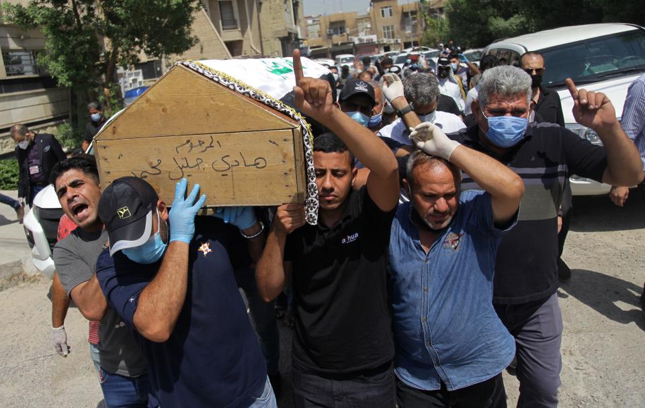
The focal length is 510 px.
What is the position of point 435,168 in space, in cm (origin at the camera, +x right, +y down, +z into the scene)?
(49, -15, 219)

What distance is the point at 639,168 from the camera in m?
2.40

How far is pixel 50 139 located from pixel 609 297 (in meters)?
7.71

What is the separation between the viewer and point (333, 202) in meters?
2.26

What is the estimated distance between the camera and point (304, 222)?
2.09 m

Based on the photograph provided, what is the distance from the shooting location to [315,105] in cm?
187

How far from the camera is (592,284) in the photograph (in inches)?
186

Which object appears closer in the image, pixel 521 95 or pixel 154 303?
pixel 154 303

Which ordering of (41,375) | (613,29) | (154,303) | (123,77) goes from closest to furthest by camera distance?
(154,303), (41,375), (613,29), (123,77)

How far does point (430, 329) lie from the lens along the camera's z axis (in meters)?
2.28

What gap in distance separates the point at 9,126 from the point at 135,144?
16.2 metres

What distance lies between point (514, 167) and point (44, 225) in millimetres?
5003

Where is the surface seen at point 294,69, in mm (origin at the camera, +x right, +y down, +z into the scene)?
(-104, -501, 1887)

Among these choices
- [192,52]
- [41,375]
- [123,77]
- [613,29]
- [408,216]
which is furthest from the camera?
[192,52]

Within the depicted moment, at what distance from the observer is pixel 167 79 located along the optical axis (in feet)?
6.48

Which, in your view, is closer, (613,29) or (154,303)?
(154,303)

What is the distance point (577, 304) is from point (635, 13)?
13214 mm

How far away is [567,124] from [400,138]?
3.16m

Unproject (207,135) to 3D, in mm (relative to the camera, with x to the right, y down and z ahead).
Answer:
(-449, -267, 1987)

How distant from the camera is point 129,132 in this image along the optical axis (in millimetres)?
2090

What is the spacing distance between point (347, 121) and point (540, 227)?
1317 millimetres

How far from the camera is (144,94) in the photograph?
2.02 meters

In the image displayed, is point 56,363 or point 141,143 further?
point 56,363
